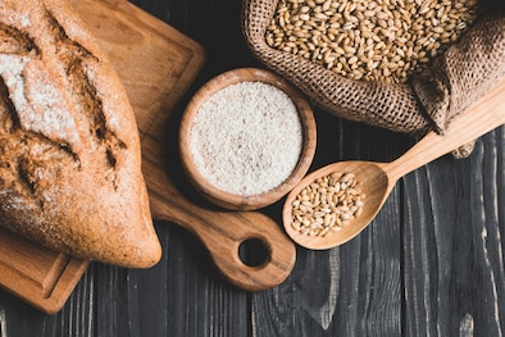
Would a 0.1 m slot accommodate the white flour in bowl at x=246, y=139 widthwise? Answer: yep
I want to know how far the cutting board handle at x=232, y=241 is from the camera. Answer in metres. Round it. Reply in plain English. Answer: Looking through the camera, the cutting board handle at x=232, y=241 is about 0.80 m away.
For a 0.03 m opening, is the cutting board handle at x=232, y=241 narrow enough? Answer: nope
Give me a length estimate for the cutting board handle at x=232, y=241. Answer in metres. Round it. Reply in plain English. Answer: Measured along its longest side, the cutting board handle at x=232, y=241 is about 0.10 m.
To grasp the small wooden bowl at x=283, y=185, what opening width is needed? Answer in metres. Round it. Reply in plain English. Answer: The span of the small wooden bowl at x=283, y=185 from edge to edge is 0.08 m.
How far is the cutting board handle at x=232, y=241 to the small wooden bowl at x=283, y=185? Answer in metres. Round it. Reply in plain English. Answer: The 3D distance between the cutting board handle at x=232, y=241 and the small wooden bowl at x=283, y=185 comes to 0.05 m.
